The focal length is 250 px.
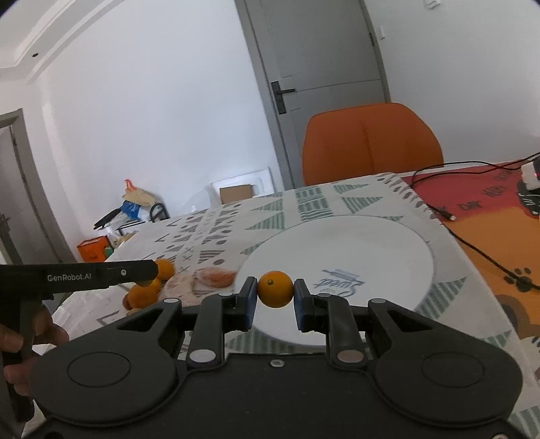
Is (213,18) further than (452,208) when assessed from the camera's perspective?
Yes

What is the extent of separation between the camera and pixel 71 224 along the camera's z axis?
81.79 inches

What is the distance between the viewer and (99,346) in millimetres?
50

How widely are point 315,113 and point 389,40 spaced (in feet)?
2.448

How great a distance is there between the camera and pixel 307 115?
5.316 feet

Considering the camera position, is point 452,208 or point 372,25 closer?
point 452,208

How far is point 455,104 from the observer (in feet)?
2.632

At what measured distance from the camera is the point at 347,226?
325mm

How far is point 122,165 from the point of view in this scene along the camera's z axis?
184.8cm

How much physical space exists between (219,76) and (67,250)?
7.900ft

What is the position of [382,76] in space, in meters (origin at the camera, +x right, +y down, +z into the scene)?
(0.735, -1.032, 1.446)

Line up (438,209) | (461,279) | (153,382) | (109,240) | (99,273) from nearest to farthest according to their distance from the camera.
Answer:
(153,382) → (99,273) → (461,279) → (438,209) → (109,240)

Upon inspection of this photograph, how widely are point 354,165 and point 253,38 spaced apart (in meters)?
1.311

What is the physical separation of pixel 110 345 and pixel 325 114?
2.844 ft

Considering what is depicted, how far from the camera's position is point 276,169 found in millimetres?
1810

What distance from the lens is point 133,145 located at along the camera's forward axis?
1.771m

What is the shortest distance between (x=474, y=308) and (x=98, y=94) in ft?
8.324

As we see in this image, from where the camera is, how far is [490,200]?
1.105 ft

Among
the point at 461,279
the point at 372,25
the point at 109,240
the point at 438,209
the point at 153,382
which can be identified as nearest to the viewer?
the point at 153,382

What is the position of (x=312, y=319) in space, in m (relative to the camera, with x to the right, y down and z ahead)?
(0.014, 0.038, 0.093)

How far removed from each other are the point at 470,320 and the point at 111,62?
2493 mm

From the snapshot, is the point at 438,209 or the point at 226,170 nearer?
the point at 438,209

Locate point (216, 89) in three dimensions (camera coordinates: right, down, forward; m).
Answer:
(-0.433, -0.953, 1.574)
